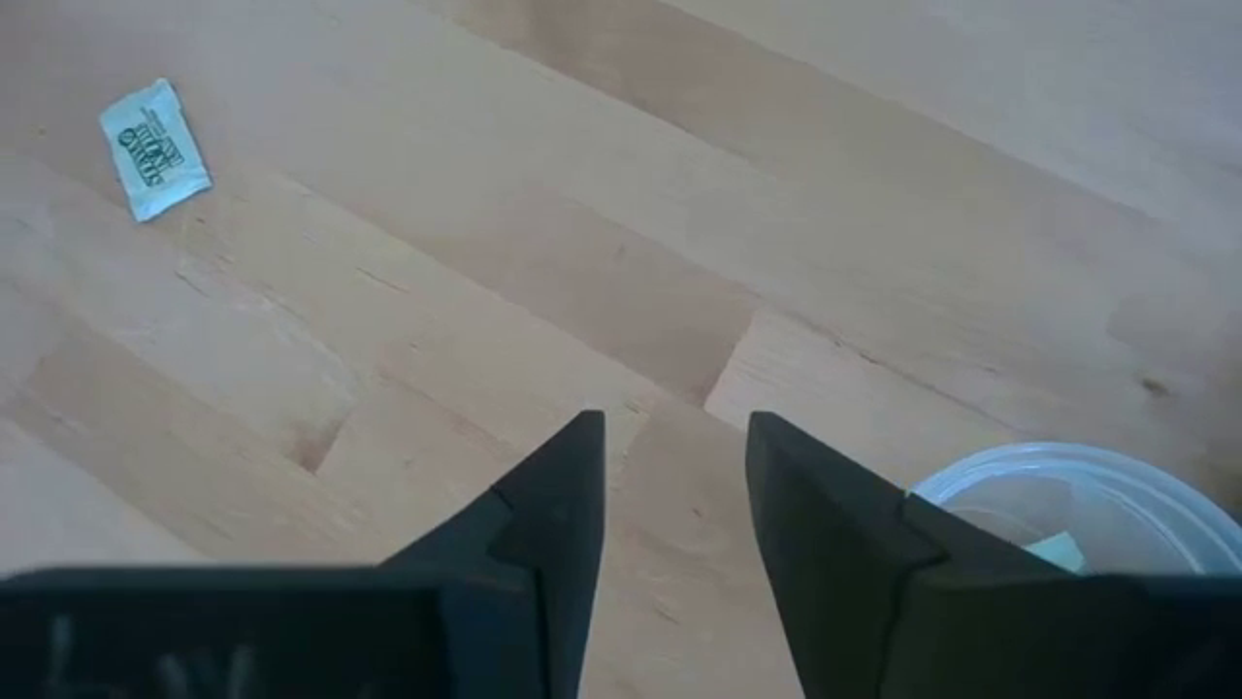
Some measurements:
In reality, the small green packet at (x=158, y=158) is 35 mm wide.
